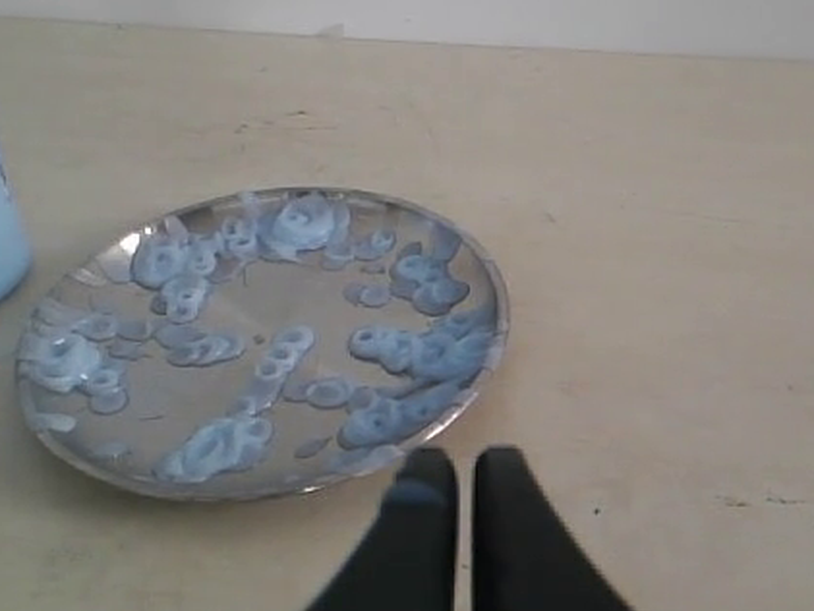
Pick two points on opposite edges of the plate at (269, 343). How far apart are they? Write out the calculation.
Real size ≈ 19.0 cm
Opposite edges: (17, 373), (507, 314)
Size in pixels = sqrt((507 - 17)^2 + (373 - 314)^2) = 494 px
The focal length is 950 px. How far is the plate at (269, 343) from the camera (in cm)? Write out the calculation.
Depth = focal length * real size / size in pixels = 950 * 19.0 / 494 = 36.5 cm
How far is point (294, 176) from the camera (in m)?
0.523
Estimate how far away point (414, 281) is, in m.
0.424
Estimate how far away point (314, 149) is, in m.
0.549
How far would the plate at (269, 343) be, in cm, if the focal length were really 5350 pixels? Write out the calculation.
Depth = focal length * real size / size in pixels = 5350 * 19.0 / 494 = 205.8 cm
